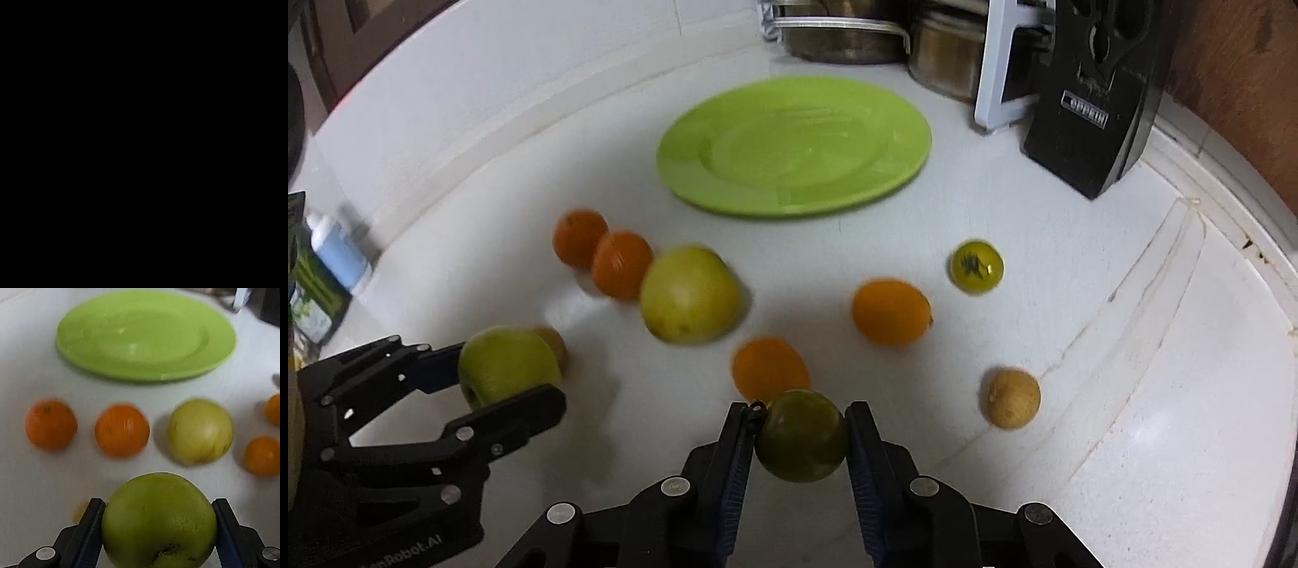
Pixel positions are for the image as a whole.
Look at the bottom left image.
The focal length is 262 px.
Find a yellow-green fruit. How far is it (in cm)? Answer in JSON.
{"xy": [199, 432], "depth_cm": 17.3}
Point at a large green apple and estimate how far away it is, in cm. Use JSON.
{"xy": [159, 527], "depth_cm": 9.4}
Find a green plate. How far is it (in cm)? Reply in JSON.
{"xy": [146, 336], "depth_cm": 30.7}
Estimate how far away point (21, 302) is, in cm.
38.5
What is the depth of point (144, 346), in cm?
29.1
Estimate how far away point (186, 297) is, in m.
0.359
